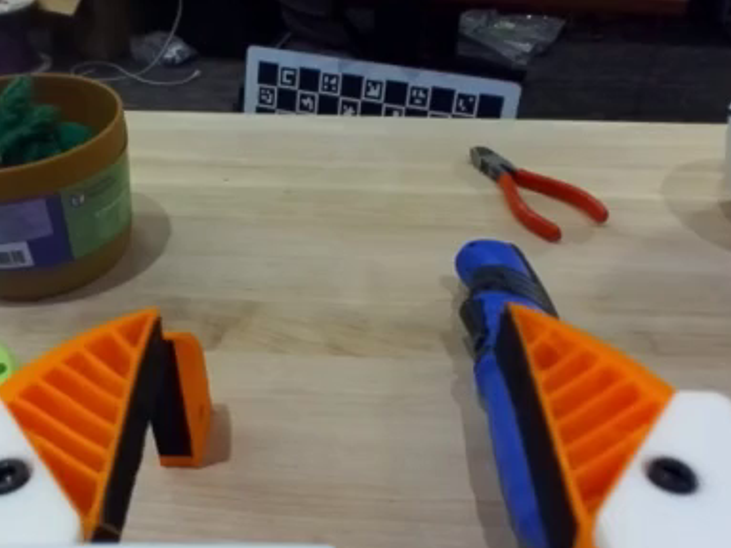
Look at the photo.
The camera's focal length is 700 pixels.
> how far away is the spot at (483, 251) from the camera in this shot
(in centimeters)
43 cm
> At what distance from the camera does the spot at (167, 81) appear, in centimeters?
307 cm
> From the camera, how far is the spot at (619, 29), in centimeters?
360 cm
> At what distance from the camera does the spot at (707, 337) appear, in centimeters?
43 cm
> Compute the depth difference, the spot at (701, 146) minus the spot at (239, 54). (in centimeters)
-266 cm
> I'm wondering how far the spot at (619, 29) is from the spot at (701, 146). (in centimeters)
332 cm
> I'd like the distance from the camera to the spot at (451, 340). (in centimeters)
42 cm
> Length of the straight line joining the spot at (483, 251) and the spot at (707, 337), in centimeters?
14 cm
